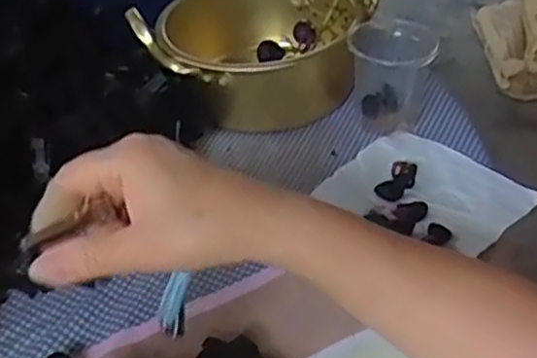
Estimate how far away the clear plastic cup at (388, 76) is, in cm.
55.7
